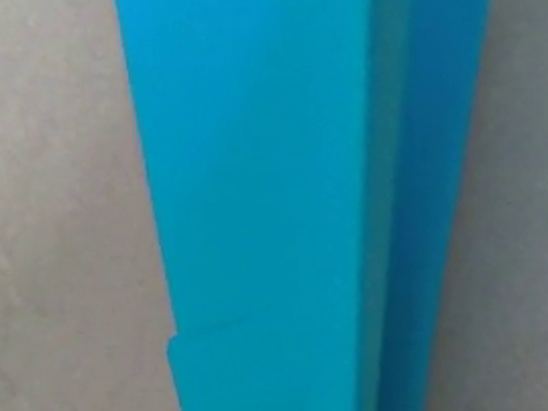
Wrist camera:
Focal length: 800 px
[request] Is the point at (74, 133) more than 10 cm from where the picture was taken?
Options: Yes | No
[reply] Yes
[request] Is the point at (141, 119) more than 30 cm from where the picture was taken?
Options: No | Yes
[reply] No
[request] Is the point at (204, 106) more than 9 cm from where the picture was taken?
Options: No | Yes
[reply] Yes
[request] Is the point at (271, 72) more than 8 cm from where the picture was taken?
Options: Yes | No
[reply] Yes
